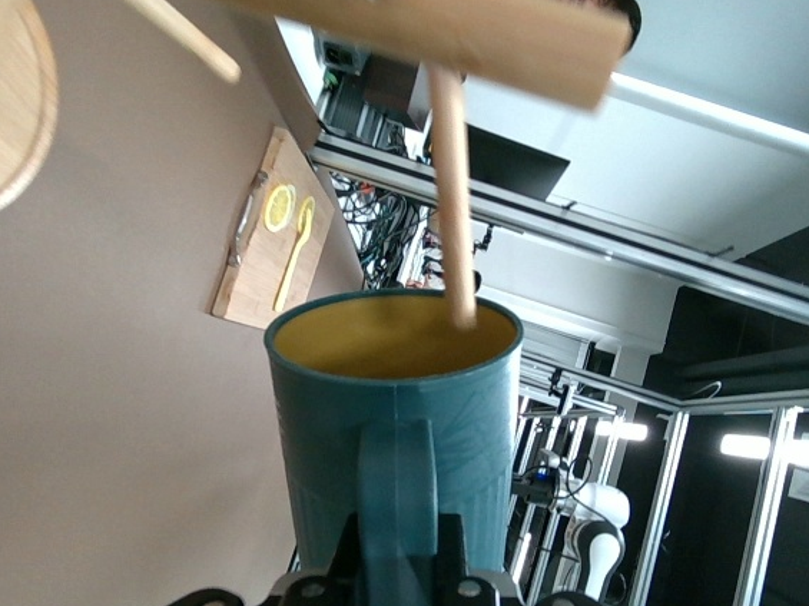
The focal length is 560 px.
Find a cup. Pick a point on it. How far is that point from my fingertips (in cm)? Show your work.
Where the fingertips would meet: pixel (403, 544), depth ≈ 16.4 cm
Cup: pixel (397, 400), depth ≈ 13.2 cm
Ahead = object depth − fingertip depth = 13.2 − 16.4 = -3.2 cm
Right of the fingertips ≈ 0.1 cm
Down from the fingertips ≈ -4.7 cm
Distance = √(ahead² + right² + down²) = √((-3.2)² + 0.1² + (-4.7)²) = 5.7 cm
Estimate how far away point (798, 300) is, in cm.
78.1
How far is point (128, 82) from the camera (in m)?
0.390
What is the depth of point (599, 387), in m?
1.963
